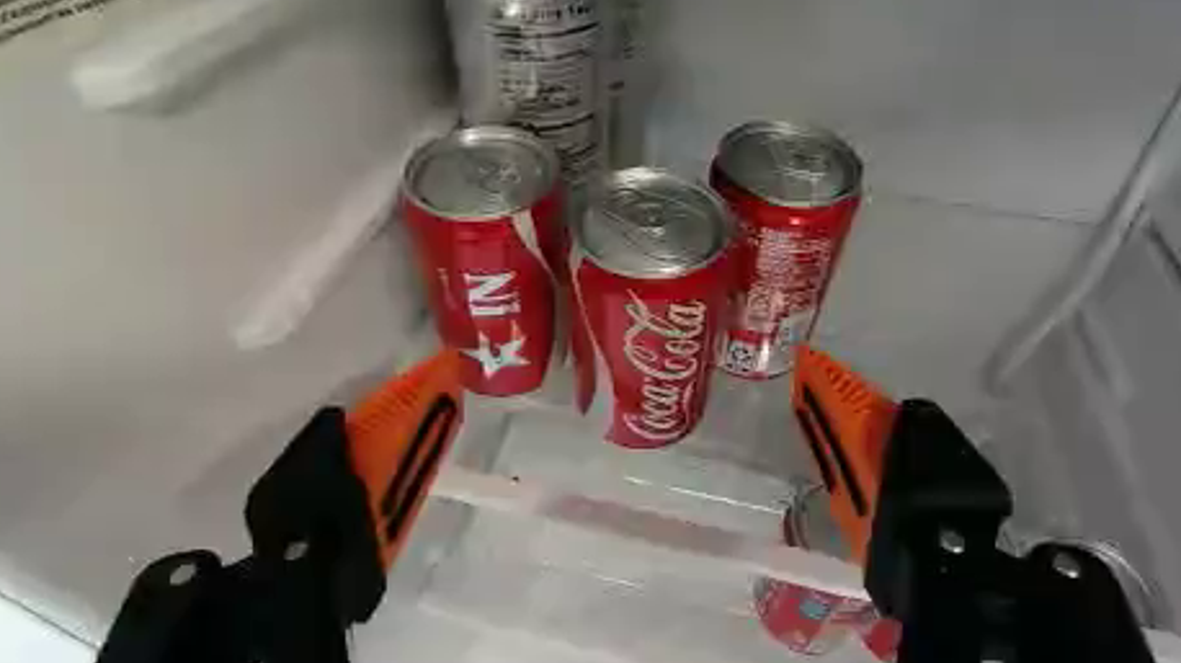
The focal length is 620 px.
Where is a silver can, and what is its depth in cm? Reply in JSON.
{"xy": [532, 6], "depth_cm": 23.0}
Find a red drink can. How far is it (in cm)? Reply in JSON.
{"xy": [790, 181], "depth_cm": 22.9}
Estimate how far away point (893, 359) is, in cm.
48.9
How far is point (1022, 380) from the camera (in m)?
0.454
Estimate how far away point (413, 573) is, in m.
0.346
